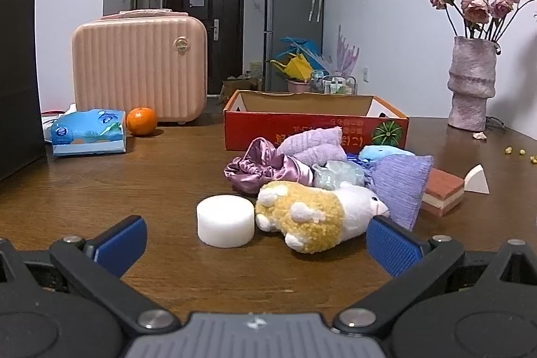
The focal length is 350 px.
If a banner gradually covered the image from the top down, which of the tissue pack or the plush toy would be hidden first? The tissue pack.
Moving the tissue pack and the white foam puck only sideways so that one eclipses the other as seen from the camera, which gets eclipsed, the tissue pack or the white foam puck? The tissue pack.
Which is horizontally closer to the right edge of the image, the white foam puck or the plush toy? The plush toy.
